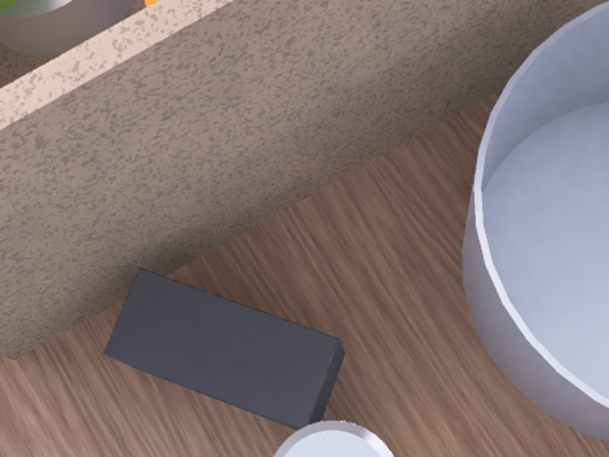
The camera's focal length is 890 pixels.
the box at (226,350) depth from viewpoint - 43.5 cm
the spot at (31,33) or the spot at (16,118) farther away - the spot at (31,33)
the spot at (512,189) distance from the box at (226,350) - 18.4 cm
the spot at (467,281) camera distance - 46.2 cm
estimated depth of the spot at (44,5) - 50.4 cm
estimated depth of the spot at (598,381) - 46.3 cm
